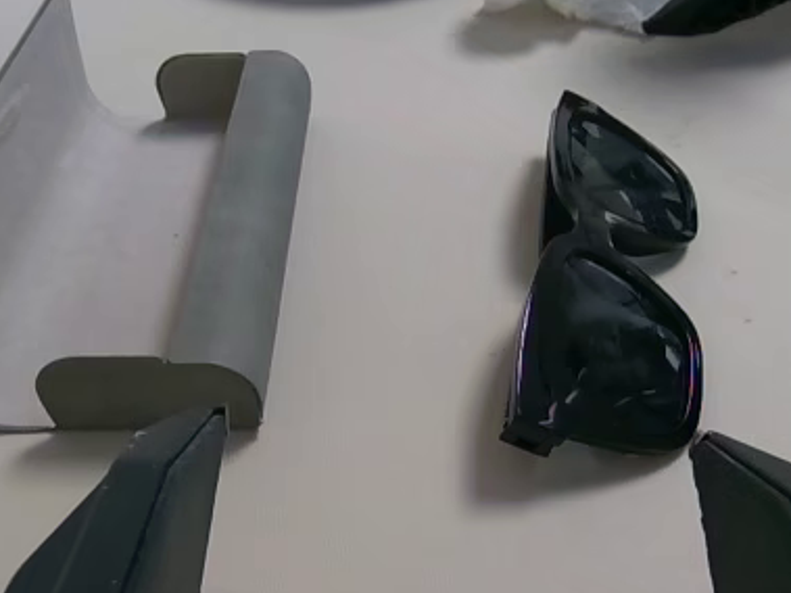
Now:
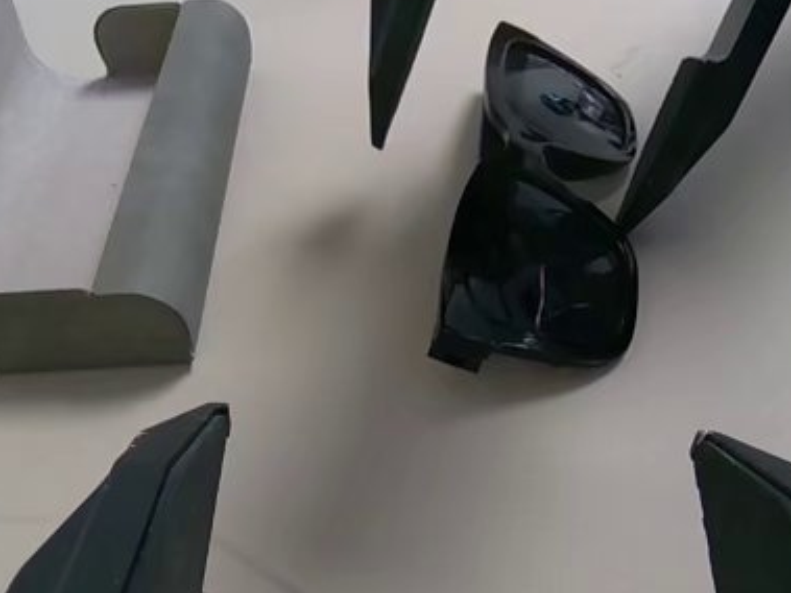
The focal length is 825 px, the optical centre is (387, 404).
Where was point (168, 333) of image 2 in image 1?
[237, 399]
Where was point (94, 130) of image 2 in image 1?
[155, 176]
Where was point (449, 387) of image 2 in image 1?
[520, 472]
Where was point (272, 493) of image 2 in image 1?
[341, 570]
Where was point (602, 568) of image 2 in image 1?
out of view
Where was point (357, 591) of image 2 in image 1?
out of view
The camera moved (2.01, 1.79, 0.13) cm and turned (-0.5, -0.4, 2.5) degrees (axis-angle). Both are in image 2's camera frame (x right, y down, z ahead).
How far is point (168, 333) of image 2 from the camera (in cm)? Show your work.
Same point in image 1: (237, 399)
Lens distortion: small
With the camera's turn undone = (237, 399) rotated by (0.5, 0.4, -2.5) degrees = (243, 398)
Disparity in x = 243 - 168 = 75 px
Pixels from centre = 243 - 387 = -144 px
Depth = (focal length * move right - pixels from centre * move ahead) / disparity = (825 * 2.01 - (-144) * 0.13) / 75 = (1658.25 - (-18.72)) / 75 = 1676.97 / 75 = 22.4 cm
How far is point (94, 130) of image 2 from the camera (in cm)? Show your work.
Same point in image 1: (155, 176)
Lens distortion: small
With the camera's turn undone = (155, 176) rotated by (0.5, 0.4, -2.5) degrees = (151, 179)
Disparity in x = 151 - 94 = 57 px
Pixels from centre = 151 - 387 = -236 px
Depth = (focal length * move right - pixels from centre * move ahead) / disparity = (825 * 2.01 - (-236) * 0.13) / 57 = (1658.25 - (-30.68)) / 57 = 1688.93 / 57 = 29.6 cm
